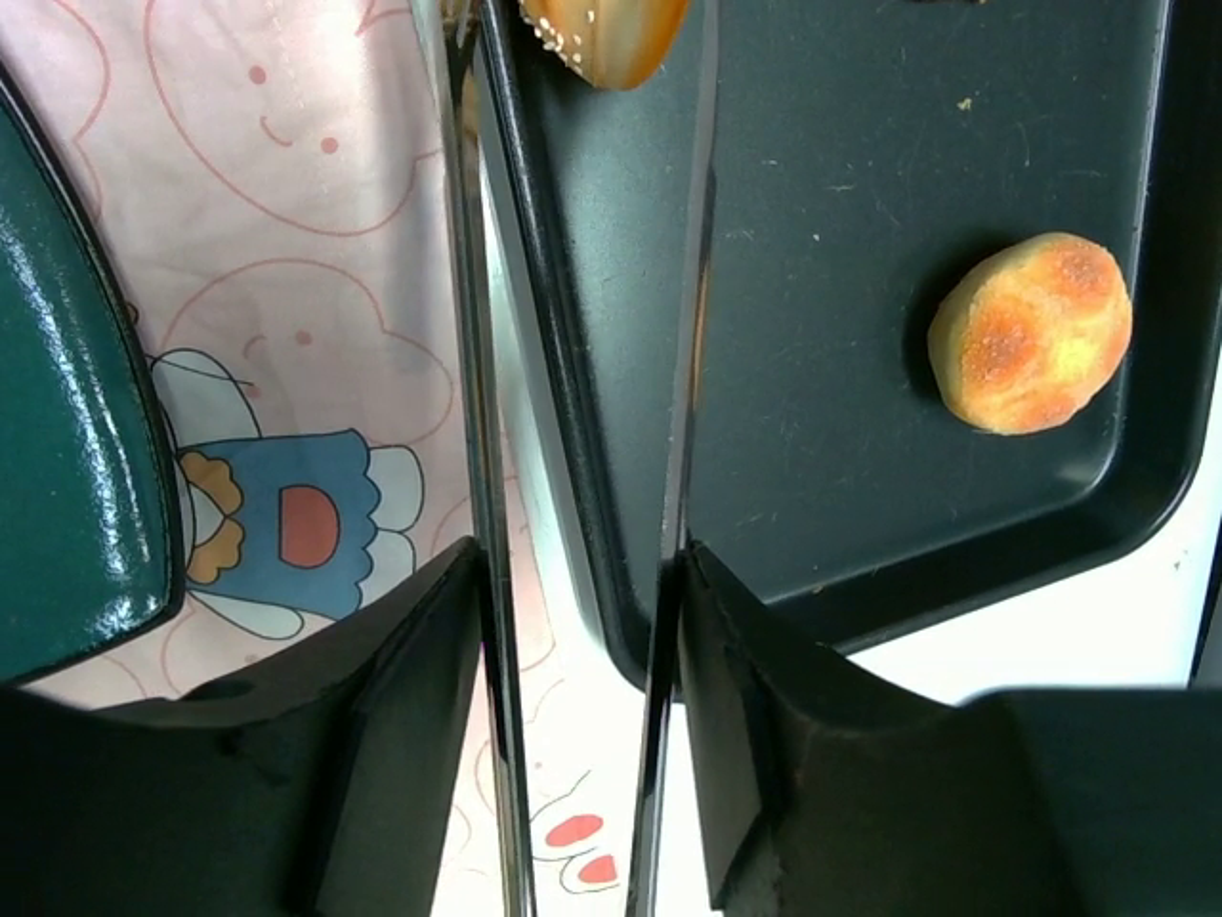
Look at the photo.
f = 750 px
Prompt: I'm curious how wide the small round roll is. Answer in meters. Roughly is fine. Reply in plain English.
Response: Just about 0.06 m.

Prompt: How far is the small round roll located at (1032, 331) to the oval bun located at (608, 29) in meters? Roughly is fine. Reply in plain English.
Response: About 0.15 m, straight-line.

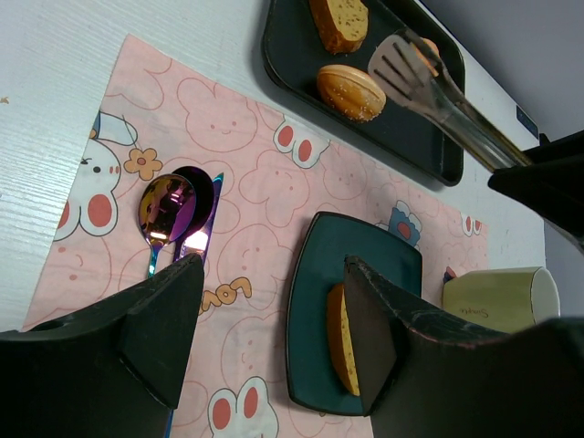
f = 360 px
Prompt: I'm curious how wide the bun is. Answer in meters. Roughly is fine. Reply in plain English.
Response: Just about 0.04 m.

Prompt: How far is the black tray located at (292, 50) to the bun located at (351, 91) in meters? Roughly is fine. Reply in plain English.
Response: About 0.08 m, straight-line.

